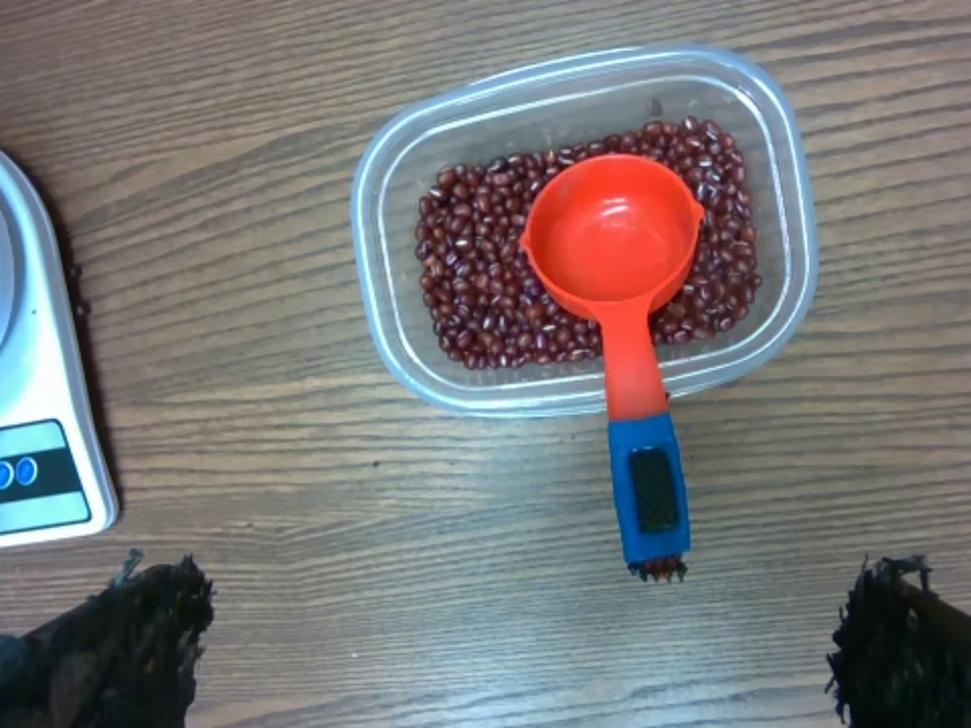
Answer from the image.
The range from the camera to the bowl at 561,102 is 23.2 cm.
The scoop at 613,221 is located 19.8 cm from the end effector's fingertips.
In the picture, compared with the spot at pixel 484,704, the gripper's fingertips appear higher.
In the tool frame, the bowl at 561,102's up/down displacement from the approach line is 5.8 cm up.
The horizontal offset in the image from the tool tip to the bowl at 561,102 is 1.0 cm right.
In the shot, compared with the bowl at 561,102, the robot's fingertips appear lower.
